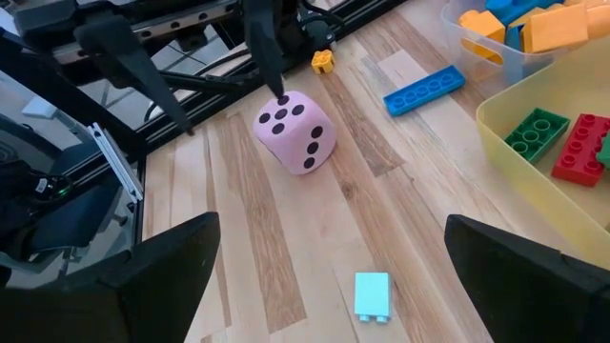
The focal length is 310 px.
Give the end-effector-frame move to the blue block at (441, 82), all three parts. I need it in meters. Leave out the unit. Use signs: + is right and up and forward.
Answer:
[0.161, 0.026, 0.313]
Does the pink die appear on the left or right relative to the tool tip?
Answer:
left
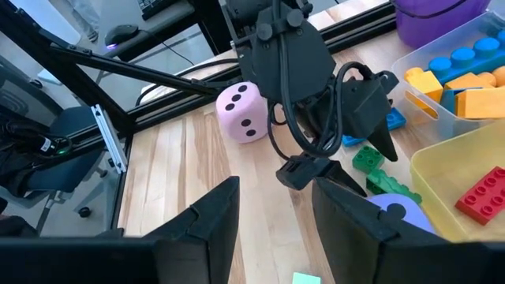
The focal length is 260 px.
Give the end-effector-frame move to the red block at (481, 203), all three parts. I need it in meters. Leave out the unit. Use signs: + is right and up and forward.
Answer:
[0.242, -0.106, 0.146]
Does the pink die appear on the left or right relative to the tool tip?
Answer:
left
